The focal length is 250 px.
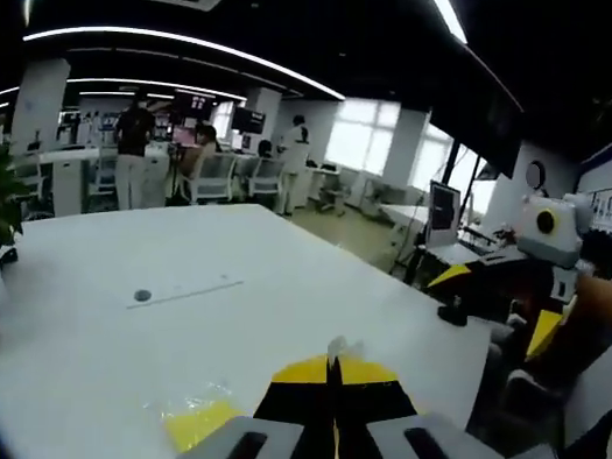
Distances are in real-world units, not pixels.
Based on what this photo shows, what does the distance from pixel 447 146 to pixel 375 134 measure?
158.7cm

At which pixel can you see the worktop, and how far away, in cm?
(188,310), 42.8 cm

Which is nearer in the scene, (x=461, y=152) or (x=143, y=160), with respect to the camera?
(x=143, y=160)

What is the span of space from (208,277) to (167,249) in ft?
0.606

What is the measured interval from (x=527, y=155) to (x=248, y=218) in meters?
4.625

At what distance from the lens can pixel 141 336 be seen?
328 mm

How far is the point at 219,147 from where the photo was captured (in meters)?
2.475

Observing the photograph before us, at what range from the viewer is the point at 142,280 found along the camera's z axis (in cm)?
46.9

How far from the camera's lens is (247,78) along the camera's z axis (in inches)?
211.34

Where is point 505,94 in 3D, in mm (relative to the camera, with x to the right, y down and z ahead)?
(771, -562, 631)

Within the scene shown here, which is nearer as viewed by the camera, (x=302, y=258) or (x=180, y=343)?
(x=180, y=343)

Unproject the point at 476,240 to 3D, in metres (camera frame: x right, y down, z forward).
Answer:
(1.152, 0.064, 1.391)

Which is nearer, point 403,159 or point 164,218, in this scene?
point 164,218

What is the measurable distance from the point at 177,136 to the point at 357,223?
10.838ft

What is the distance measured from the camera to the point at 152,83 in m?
4.282

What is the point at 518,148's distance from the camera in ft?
2.469

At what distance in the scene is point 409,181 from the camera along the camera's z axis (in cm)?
456.7

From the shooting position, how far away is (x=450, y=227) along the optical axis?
89.7cm
